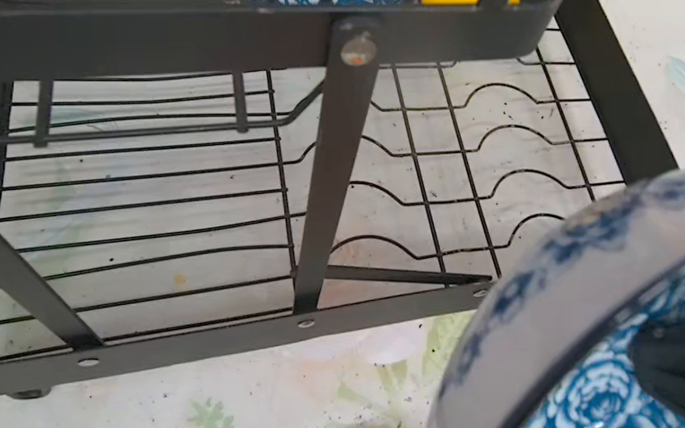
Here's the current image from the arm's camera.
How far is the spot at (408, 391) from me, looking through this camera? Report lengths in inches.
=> 13.0 in
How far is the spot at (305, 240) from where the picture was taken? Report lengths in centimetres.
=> 20.8 cm
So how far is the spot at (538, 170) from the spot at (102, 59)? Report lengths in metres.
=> 0.332 m
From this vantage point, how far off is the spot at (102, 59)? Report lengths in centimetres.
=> 11.7 cm
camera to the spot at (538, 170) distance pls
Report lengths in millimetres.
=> 386 mm
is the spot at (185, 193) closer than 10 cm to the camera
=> No
